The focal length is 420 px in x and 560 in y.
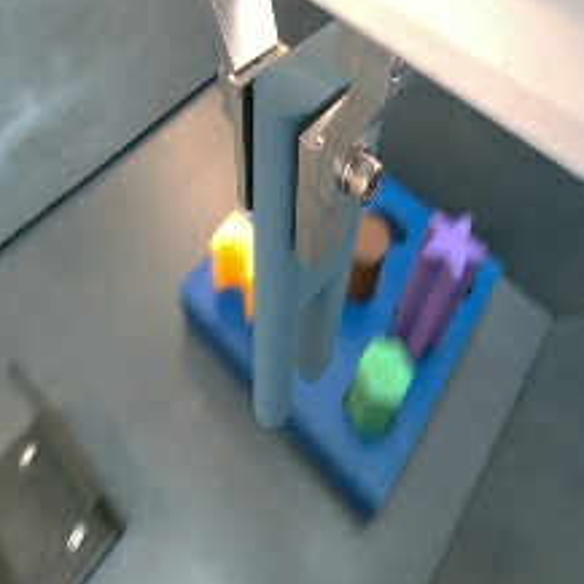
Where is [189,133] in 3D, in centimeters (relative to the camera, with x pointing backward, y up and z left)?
(-56.0, 16.1, 13.8)

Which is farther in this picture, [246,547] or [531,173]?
[531,173]

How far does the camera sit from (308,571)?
0.346 m

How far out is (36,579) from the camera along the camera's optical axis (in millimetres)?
322

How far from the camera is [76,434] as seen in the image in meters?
0.380

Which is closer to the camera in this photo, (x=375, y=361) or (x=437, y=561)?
(x=375, y=361)

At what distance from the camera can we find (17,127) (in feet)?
1.523

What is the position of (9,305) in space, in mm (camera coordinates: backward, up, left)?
(-431, -11, 303)

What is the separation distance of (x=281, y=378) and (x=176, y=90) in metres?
0.461

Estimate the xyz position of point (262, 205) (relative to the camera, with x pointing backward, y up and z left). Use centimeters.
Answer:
(-14.4, 2.2, 1.0)

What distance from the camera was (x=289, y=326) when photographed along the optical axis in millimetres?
184

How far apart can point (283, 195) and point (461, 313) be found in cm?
31.4

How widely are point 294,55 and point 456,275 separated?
20.5cm

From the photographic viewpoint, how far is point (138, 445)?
38.0 cm

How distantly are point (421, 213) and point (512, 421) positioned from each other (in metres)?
0.177

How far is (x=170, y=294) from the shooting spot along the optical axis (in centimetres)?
45.1

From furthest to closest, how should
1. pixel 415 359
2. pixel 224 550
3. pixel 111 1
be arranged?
pixel 111 1 > pixel 415 359 > pixel 224 550

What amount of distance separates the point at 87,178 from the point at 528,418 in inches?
20.66

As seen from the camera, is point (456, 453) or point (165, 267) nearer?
point (456, 453)

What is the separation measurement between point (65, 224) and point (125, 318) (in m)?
0.131

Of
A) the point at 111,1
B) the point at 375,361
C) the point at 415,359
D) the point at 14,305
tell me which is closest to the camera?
the point at 375,361

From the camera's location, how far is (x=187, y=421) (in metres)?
0.393

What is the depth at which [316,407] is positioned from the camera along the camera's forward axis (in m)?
0.355
